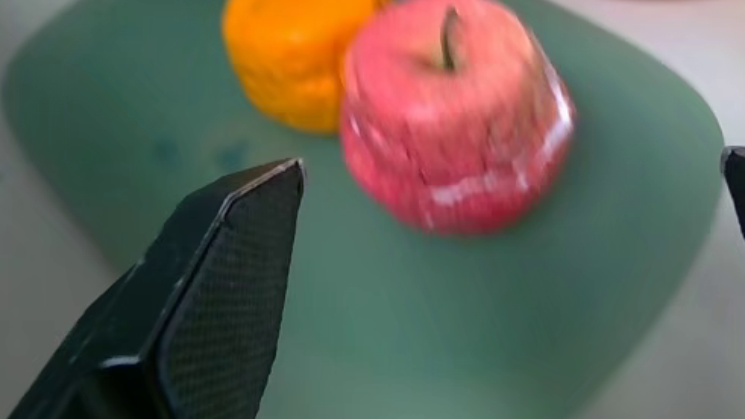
[request] With the gripper opened to 10 centimeters, will the apple fit between the fingers?
[reply] Yes
[request] How far into the scene is the apple, counting from the camera, in cm? Answer in a sentence.
[reply] The depth of the apple is 17.1 centimeters.
